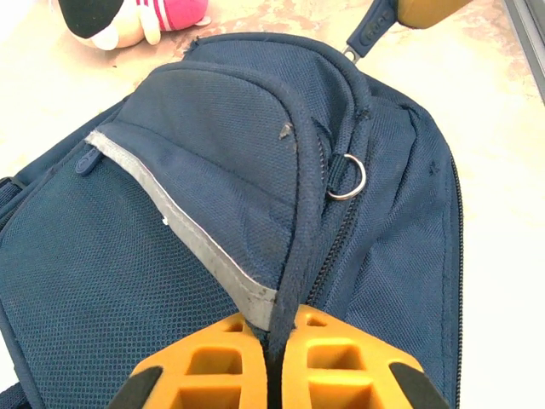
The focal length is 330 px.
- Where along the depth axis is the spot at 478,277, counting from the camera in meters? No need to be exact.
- 0.21m.
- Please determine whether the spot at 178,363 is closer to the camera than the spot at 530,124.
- Yes.
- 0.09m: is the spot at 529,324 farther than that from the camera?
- Yes.
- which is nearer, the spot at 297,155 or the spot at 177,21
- The spot at 297,155.
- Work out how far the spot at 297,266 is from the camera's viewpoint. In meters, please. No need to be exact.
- 0.07m.
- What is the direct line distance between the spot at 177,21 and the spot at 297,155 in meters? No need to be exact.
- 0.41m.
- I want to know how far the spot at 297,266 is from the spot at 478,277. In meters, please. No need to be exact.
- 0.19m.
